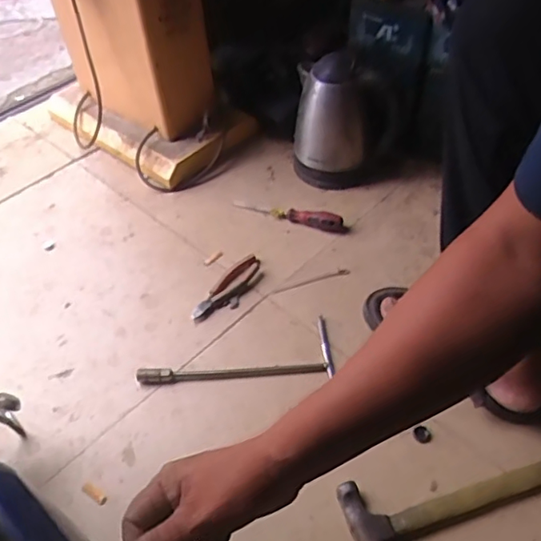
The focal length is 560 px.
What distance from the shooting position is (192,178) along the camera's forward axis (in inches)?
45.77

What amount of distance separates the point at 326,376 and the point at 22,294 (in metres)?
0.550

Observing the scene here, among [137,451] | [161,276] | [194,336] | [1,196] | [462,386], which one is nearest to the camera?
[462,386]

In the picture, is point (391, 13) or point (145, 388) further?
point (391, 13)

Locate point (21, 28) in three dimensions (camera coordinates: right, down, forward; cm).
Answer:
(-90.0, -87.4, 202.4)

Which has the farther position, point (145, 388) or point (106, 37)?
point (106, 37)

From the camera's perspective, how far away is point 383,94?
1037 millimetres

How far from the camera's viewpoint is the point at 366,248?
3.359ft

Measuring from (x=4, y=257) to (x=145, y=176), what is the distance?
12.56 inches

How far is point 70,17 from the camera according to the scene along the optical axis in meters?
1.143

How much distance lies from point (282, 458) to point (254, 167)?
34.35 inches

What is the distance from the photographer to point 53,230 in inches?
42.84

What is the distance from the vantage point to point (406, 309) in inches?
17.28

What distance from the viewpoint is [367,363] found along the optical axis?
0.435 m

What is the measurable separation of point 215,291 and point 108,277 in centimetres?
20.1

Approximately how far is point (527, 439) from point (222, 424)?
1.376ft

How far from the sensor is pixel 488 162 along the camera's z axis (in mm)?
566

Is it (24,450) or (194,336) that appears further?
(194,336)

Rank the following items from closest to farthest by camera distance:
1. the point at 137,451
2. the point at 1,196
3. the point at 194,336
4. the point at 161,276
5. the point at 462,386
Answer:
the point at 462,386, the point at 137,451, the point at 194,336, the point at 161,276, the point at 1,196

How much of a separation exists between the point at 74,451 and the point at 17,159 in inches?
29.77

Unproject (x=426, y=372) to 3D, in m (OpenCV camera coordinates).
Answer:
(0.119, 0.078, 0.427)

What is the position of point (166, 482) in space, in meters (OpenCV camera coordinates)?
(-0.079, 0.163, 0.429)

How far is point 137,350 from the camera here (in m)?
0.890
